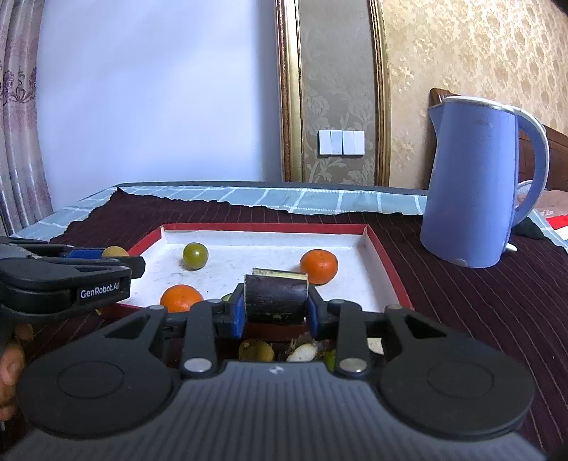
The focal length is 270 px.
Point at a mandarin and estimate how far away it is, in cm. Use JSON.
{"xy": [320, 265], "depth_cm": 27.6}
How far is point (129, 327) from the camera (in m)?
0.073
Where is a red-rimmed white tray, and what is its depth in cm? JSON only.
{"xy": [367, 279], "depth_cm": 29.1}
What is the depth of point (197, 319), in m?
0.081
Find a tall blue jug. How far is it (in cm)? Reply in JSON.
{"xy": [470, 213], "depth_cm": 27.9}
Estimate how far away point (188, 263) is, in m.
0.318
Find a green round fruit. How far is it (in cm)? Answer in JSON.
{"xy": [196, 255], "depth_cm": 31.8}
